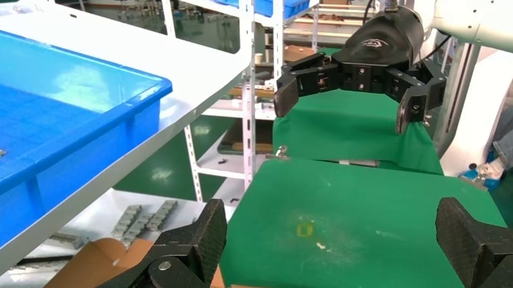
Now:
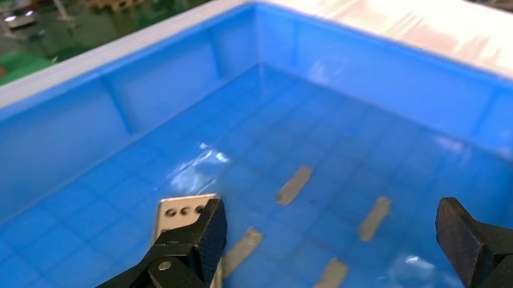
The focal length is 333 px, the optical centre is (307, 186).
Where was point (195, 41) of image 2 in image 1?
out of view
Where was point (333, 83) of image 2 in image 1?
[5, 76]
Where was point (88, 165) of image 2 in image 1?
out of view
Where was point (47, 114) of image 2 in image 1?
out of view
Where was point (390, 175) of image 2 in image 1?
[29, 135]
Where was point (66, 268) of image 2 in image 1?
out of view
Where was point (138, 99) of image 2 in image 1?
out of view
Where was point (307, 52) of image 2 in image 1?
out of view
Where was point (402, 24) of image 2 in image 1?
[120, 46]
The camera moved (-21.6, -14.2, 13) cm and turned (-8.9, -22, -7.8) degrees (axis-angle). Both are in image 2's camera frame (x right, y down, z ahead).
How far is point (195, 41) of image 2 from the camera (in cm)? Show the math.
In image 1: out of view, so can't triangulate
Estimated depth ≈ 34.4 cm
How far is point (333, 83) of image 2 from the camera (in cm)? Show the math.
In image 1: (5, 76)
Lens distortion: small
Corrected for the turn = (5, 76) rotated by (8.9, 22, 7.8) degrees = (190, 19)
Shift in x = 190 − 333 = -143 px
Pixels from centre = 190 − 307 = -117 px
Depth = (focal length × move right − pixels from centre × move ahead) ÷ shift = (333 × (-21.6) − (-117) × 13) ÷ (-143) = (-7192.8 − (-1521)) ÷ (-143) = -5671.8 ÷ (-143) = 39.7 cm
